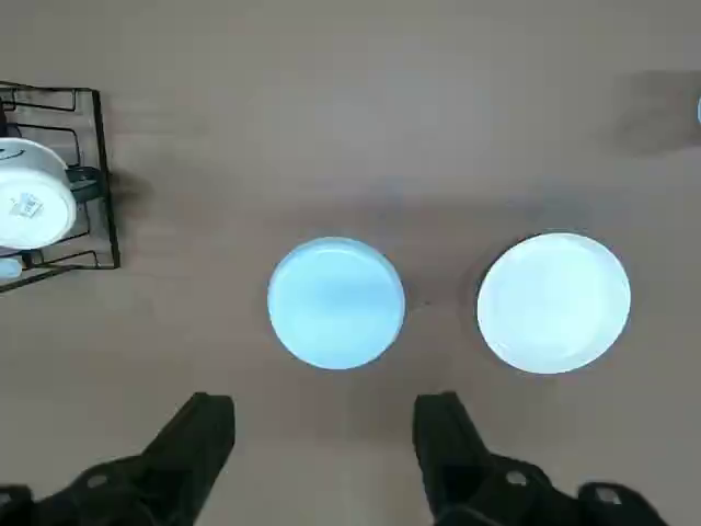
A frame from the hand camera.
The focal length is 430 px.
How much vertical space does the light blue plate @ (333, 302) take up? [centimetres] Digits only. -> 3.5
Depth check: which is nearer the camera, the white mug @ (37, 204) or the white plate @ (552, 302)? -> white mug
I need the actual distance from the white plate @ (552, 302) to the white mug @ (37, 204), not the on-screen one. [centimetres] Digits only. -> 59.3
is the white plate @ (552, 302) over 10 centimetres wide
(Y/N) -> Y
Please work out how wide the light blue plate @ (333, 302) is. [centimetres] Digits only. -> 17.7
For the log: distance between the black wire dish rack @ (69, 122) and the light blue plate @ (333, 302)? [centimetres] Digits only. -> 40.7
